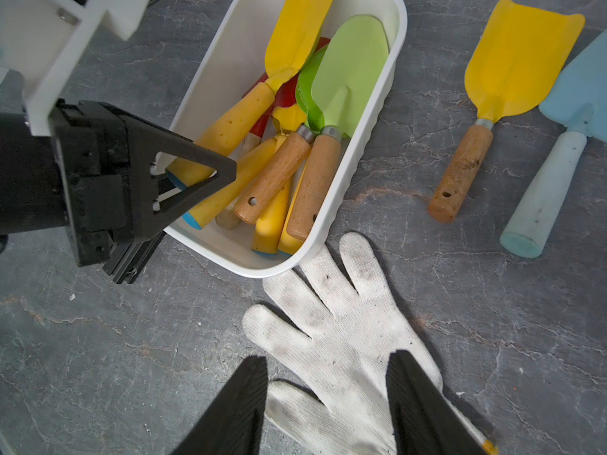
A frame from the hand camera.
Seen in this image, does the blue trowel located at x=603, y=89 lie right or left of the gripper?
Right.

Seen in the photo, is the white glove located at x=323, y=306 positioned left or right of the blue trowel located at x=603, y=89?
Left.

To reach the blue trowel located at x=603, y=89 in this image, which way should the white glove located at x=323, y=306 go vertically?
Up.

